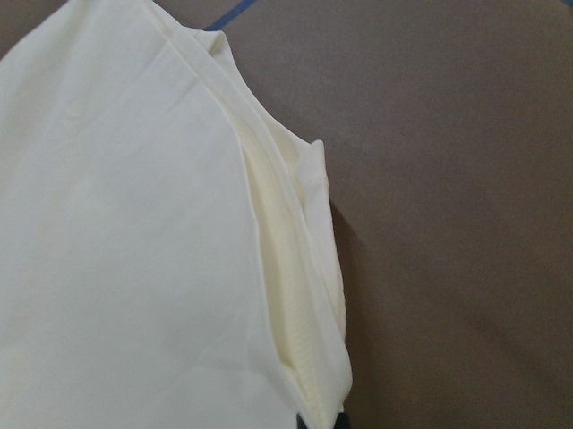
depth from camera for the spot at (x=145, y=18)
36.8 cm.

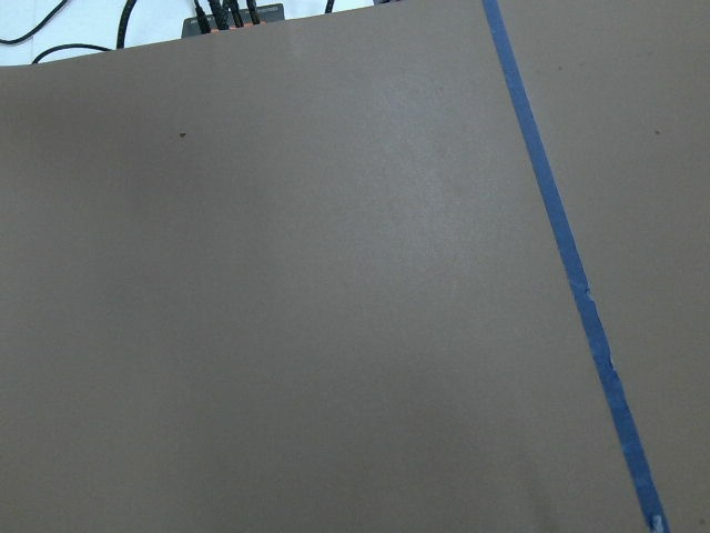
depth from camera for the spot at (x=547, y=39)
34.4 cm.

